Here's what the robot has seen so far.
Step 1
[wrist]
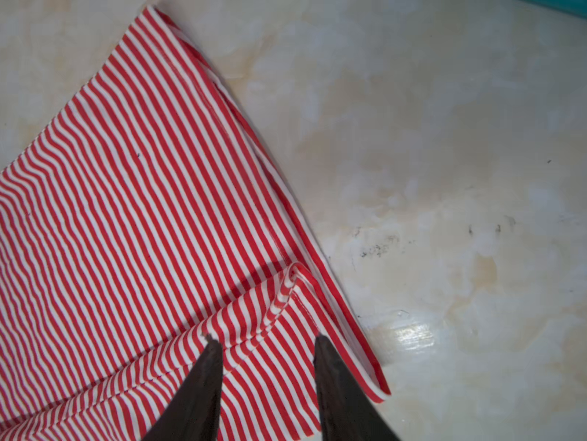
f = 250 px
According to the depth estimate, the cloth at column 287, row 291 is 17 centimetres from the camera.
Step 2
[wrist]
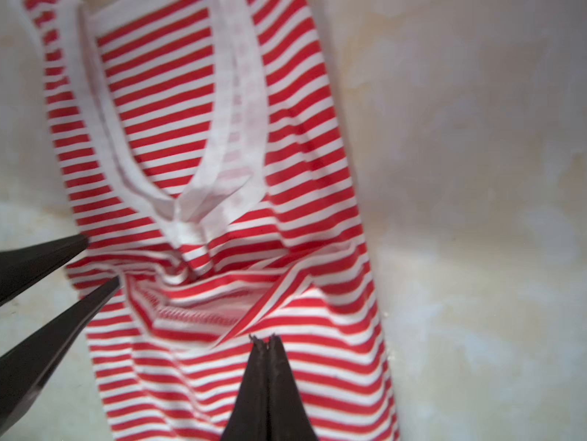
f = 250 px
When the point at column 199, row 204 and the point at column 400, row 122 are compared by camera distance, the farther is the point at column 199, row 204.
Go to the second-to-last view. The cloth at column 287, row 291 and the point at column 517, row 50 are 20 centimetres apart.
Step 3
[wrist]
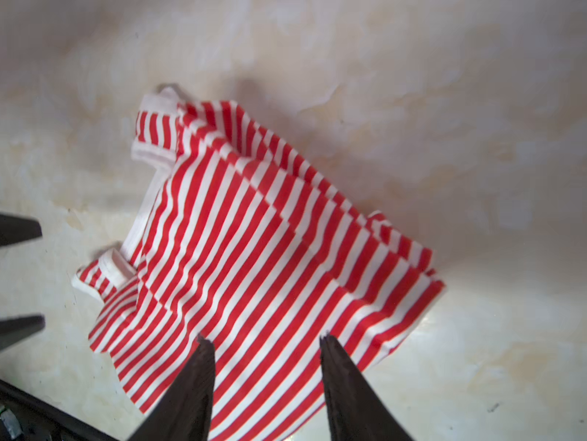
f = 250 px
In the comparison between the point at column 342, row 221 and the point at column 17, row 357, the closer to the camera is the point at column 342, row 221.
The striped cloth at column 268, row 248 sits 14 centimetres from the camera.
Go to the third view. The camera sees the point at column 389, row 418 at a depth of 6 centimetres.
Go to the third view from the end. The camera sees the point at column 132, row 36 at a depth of 18 centimetres.
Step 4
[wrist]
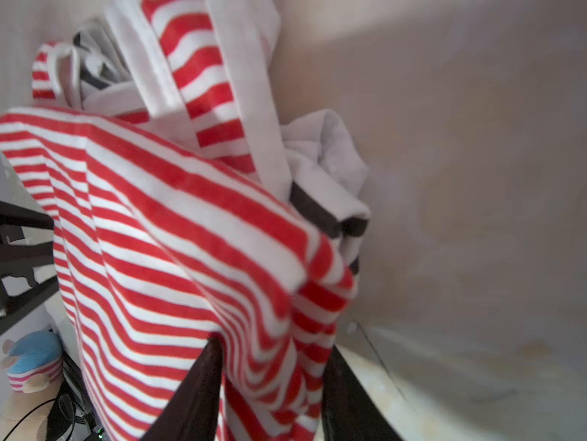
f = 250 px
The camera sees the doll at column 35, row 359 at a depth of 37 centimetres.
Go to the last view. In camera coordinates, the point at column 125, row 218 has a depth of 9 centimetres.
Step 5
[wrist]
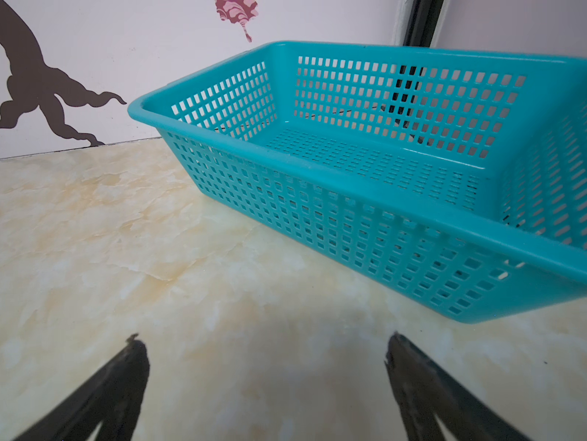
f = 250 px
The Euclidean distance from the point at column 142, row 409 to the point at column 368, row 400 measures 14 centimetres.
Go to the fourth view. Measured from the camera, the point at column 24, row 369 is 36 centimetres away.
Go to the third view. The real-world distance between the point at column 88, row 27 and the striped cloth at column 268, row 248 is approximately 22 centimetres.
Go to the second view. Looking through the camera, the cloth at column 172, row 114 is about 14 centimetres away.
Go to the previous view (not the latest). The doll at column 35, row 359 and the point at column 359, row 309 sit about 56 centimetres from each other.
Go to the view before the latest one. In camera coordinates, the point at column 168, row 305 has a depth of 9 centimetres.
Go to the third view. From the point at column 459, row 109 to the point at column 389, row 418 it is 12 centimetres.
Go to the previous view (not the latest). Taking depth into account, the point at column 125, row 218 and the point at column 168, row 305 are 4 centimetres apart.
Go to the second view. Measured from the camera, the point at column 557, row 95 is 11 centimetres away.
